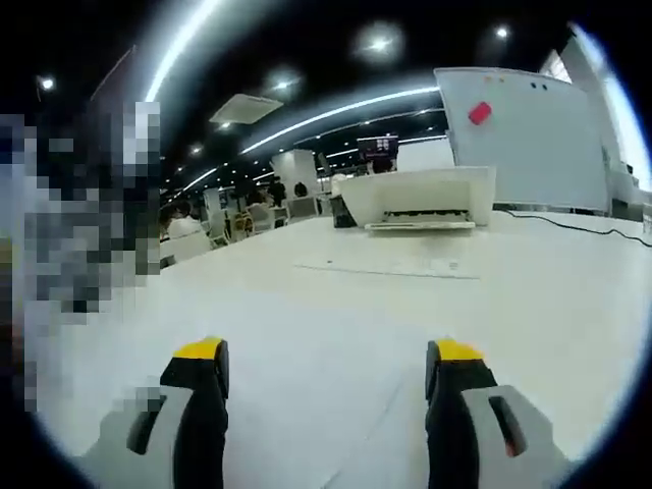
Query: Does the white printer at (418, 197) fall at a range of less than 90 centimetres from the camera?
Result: yes
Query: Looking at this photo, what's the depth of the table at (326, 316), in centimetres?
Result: Depth: 20.4 centimetres.
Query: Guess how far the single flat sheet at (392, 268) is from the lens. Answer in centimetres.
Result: The single flat sheet at (392, 268) sits about 29.3 centimetres away.
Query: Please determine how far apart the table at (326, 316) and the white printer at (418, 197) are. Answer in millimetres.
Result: About 433 millimetres, straight-line.
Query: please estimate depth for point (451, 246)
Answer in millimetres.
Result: Point (451, 246) sits about 338 millimetres away.
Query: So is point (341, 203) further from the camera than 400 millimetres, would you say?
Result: yes
